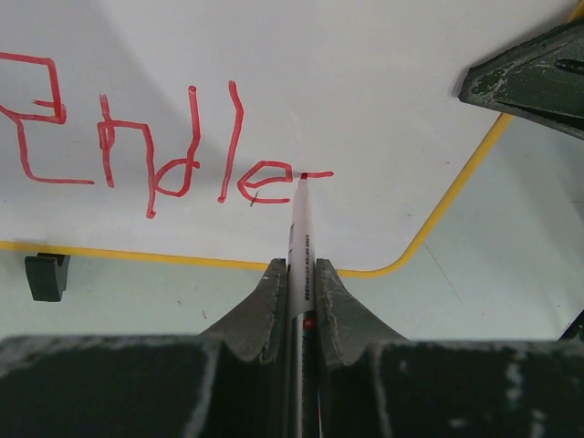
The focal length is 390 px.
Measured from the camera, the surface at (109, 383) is 3.2cm away.
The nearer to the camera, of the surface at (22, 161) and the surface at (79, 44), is the surface at (79, 44).
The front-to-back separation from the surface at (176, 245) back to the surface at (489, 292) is 9.7cm.
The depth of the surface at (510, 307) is 31.8cm.
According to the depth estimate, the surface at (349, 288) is 28.1cm from the camera.
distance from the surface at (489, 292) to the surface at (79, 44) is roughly 31.6cm
